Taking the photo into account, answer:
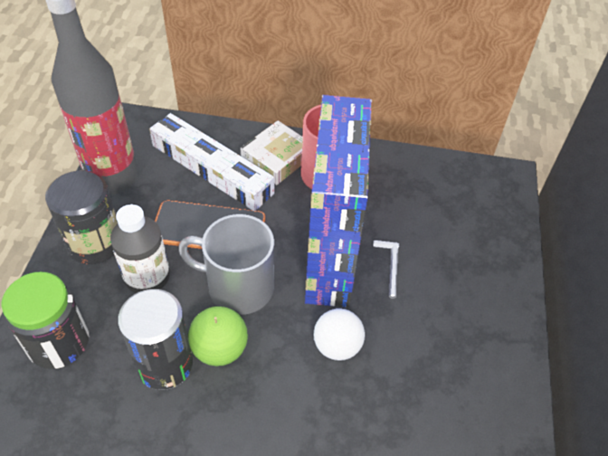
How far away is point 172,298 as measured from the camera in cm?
70.9

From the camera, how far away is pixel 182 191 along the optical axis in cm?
96.0

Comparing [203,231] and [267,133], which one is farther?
[267,133]

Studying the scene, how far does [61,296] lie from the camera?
28.46 inches

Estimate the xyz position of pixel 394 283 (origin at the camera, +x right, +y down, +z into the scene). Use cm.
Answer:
(11.9, 7.3, 86.4)

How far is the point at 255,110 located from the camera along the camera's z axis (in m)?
1.442

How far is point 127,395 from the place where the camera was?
768 mm

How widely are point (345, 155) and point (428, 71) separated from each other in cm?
64.8

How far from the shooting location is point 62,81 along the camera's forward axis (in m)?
0.800

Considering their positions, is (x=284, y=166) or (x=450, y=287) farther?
(x=284, y=166)

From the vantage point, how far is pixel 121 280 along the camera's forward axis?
863 mm

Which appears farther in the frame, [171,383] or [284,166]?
[284,166]

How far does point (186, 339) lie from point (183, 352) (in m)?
0.014

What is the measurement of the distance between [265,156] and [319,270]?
0.251 m

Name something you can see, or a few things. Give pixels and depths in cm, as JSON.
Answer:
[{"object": "jar", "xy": [45, 319], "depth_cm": 70.7}, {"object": "box", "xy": [337, 199], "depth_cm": 68.2}, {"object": "mug", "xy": [236, 251], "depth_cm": 86.9}]

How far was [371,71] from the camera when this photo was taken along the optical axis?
1.305 m

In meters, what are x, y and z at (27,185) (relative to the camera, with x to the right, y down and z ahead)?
(-0.869, -0.132, 2.082)

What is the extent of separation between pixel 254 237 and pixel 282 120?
661mm
